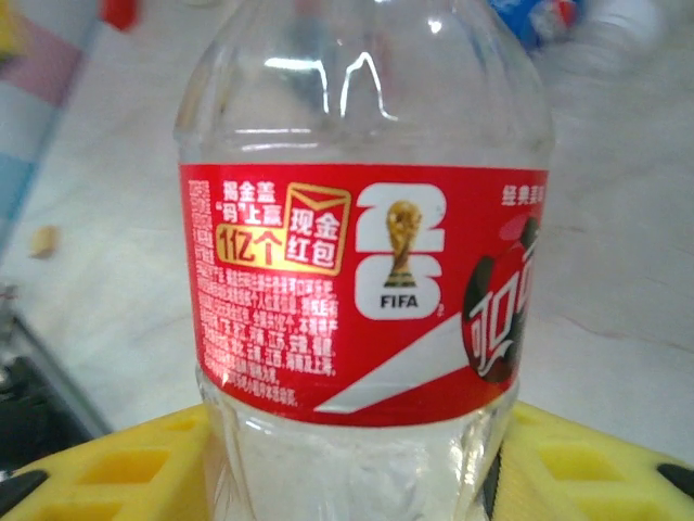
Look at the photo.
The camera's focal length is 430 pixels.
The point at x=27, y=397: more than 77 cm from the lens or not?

no

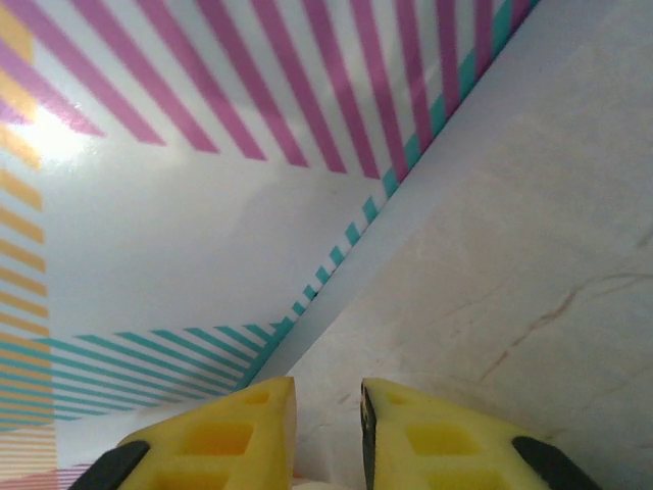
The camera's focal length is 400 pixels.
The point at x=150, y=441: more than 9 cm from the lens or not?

no

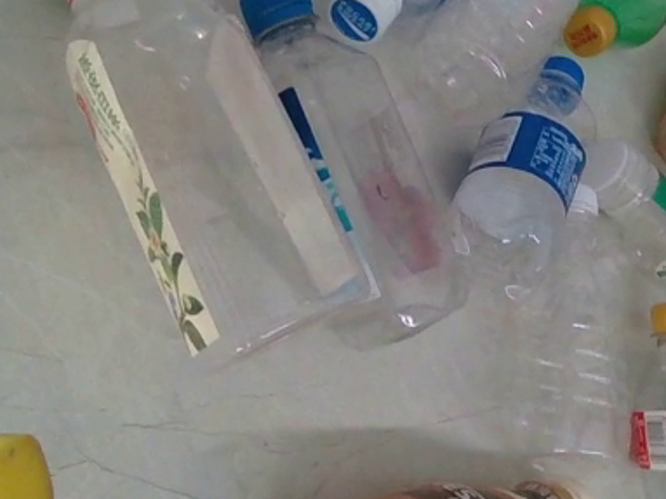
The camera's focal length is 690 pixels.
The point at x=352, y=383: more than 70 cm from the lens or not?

no

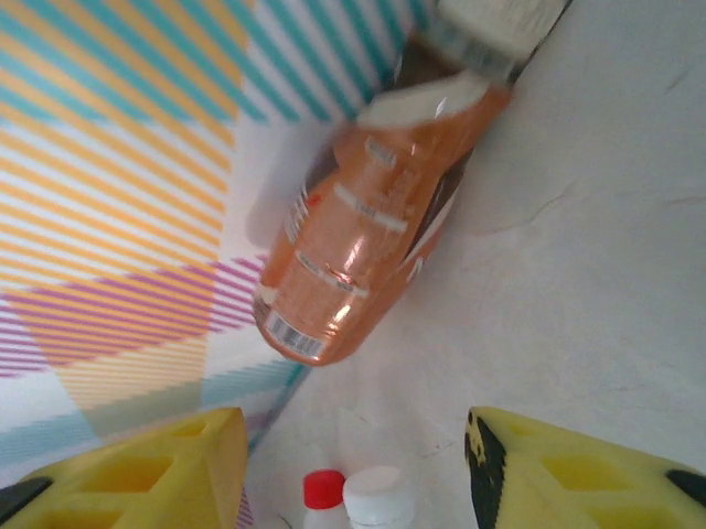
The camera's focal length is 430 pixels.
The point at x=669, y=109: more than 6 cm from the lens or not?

yes

